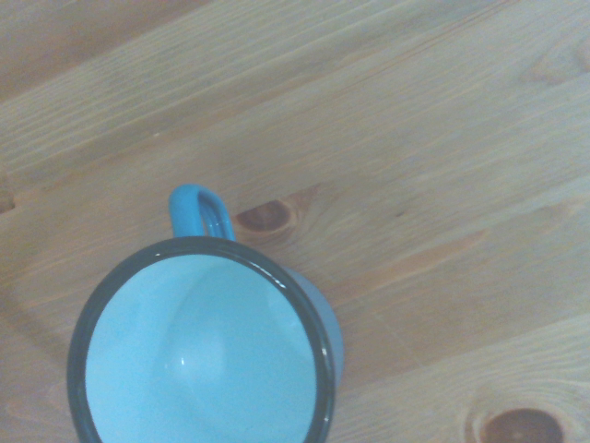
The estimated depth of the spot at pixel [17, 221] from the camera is 28.9 centimeters.
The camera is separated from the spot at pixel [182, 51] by 28.0 centimeters.
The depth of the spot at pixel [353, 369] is 24.8 centimeters.
